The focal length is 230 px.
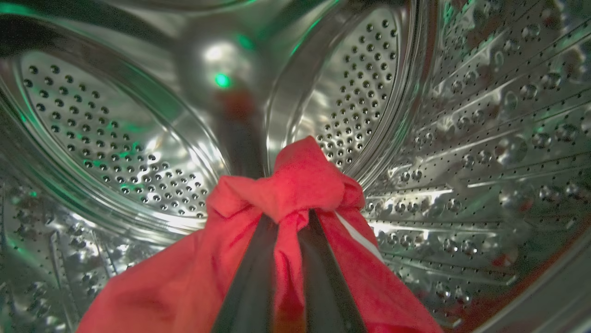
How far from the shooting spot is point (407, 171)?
25.9 cm

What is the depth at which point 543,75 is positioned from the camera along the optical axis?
0.501 feet
